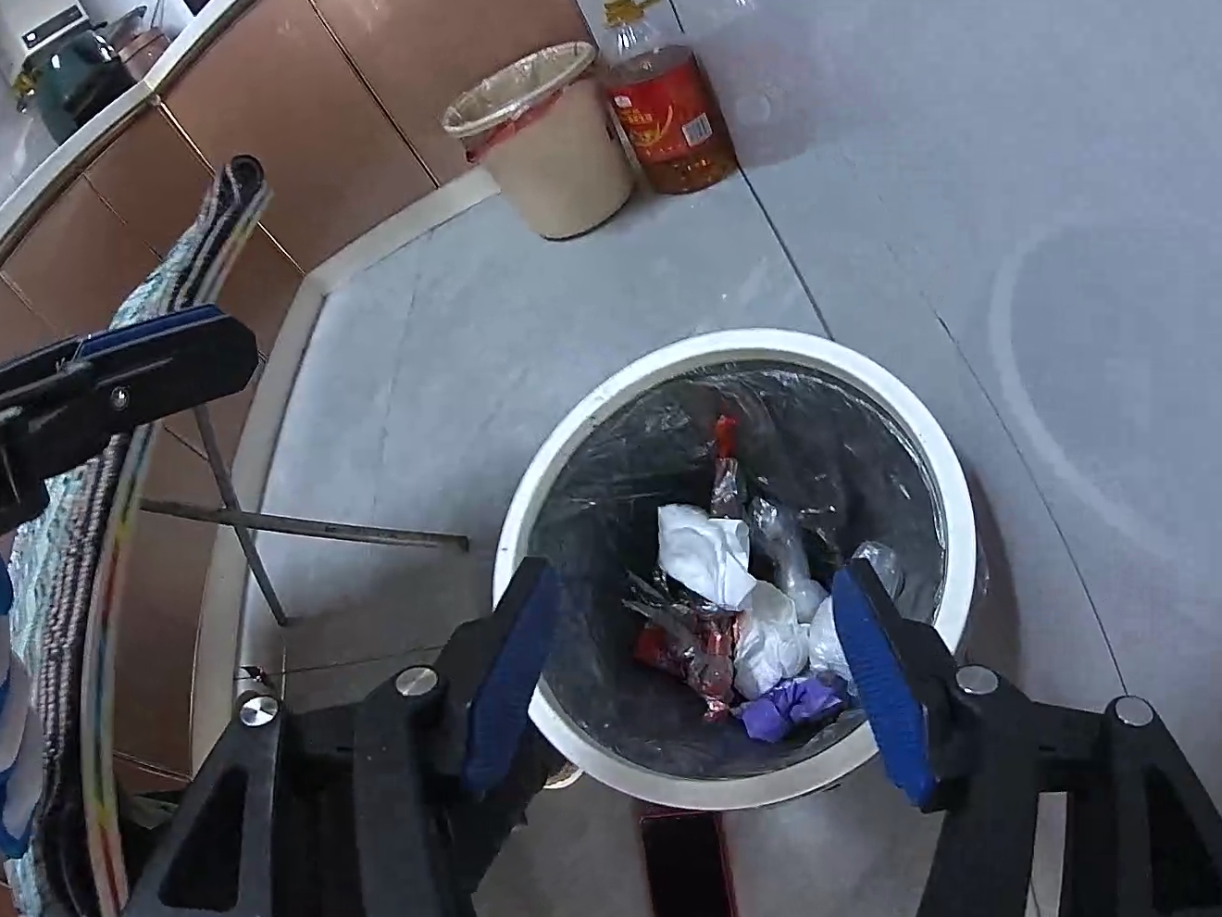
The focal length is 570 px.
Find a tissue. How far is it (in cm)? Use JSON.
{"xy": [705, 554], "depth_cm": 36.6}
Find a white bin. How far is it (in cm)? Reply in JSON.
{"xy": [556, 469], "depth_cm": 33.2}
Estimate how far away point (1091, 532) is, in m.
0.159
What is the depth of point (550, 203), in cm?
87.1
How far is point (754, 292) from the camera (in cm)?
73.6
